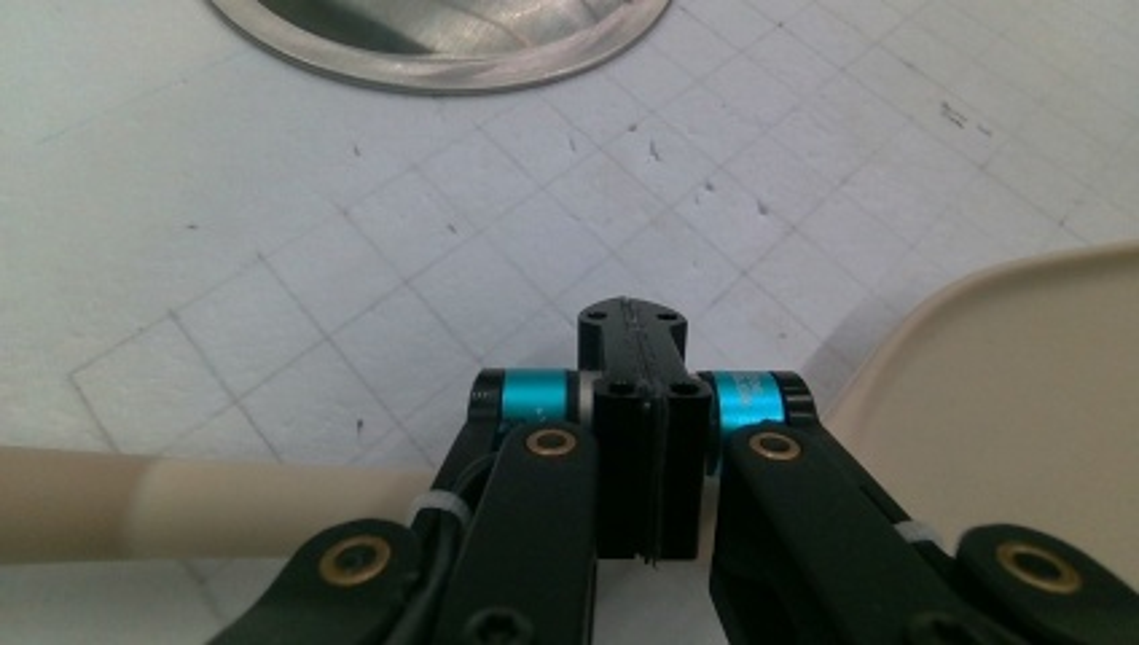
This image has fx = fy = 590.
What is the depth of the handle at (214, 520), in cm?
8.5
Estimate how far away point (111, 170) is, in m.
0.128
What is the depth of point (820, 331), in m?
0.129
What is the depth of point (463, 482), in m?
0.070
